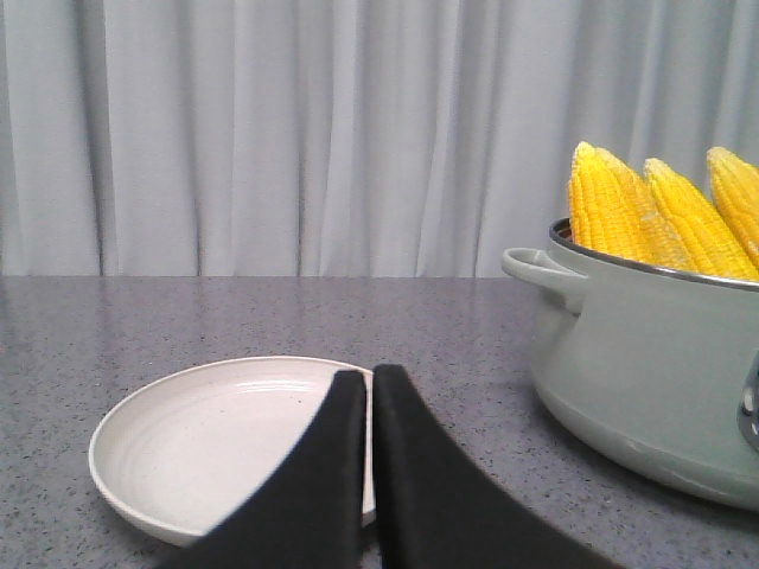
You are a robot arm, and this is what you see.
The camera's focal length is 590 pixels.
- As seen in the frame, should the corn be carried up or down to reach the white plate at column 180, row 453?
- down
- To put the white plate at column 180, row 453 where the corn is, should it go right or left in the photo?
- right
